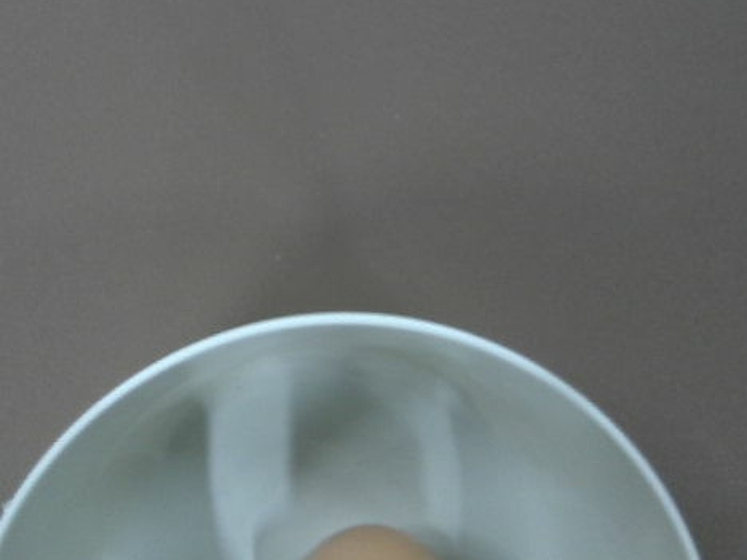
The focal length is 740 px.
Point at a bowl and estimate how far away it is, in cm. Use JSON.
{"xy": [286, 431], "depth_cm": 15.7}
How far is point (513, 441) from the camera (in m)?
0.149
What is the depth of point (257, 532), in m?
0.156
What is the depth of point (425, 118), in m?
0.166
